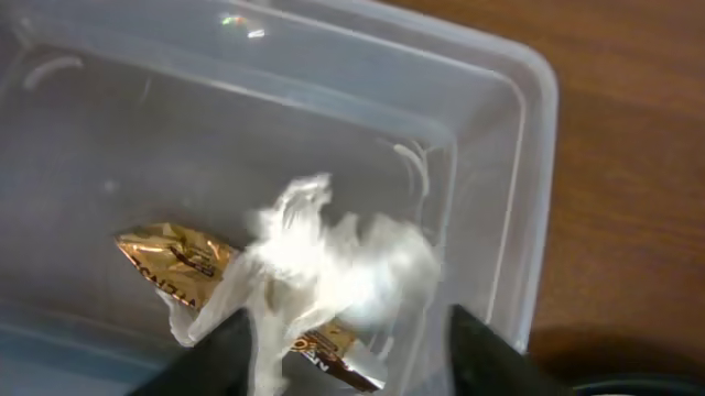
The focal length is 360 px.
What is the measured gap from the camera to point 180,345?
0.698 feet

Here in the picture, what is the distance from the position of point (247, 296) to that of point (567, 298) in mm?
204

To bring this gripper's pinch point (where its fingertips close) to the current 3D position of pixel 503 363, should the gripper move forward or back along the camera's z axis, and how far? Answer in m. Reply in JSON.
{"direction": "back", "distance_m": 0.032}

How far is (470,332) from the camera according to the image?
0.08 metres

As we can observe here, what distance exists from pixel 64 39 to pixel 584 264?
0.38 meters

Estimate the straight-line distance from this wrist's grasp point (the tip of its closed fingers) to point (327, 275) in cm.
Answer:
9.7

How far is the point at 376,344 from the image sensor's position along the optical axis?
0.21m

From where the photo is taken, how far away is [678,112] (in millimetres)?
263

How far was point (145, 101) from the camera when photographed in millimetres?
241

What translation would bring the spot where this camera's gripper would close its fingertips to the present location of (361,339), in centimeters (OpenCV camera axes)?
(0.6, 4.8, 11.2)

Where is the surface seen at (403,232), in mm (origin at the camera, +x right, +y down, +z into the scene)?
(32, 21, 227)

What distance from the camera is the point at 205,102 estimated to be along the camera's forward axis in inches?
9.55

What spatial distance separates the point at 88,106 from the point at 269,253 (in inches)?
6.61

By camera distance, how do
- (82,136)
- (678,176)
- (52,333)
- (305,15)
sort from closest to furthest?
1. (305,15)
2. (52,333)
3. (82,136)
4. (678,176)

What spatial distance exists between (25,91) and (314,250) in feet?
0.74

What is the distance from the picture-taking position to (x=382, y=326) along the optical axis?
21.6cm

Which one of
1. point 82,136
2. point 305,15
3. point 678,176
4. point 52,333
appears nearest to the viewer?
point 305,15

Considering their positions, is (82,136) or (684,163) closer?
(82,136)

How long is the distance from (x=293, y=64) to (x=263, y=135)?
0.06 meters

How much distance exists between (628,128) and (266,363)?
290mm

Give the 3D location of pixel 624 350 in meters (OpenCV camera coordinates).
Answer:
(0.176, 0.099, 0.230)

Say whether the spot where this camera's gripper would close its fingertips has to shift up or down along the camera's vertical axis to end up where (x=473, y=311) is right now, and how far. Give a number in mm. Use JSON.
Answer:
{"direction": "down", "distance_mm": 39}

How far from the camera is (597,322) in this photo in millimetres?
233

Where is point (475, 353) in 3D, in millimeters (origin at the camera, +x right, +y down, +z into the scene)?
(26, 33, 75)

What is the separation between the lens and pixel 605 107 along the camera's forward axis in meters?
0.26

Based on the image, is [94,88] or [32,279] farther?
[94,88]

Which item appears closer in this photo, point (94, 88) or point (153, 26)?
point (153, 26)
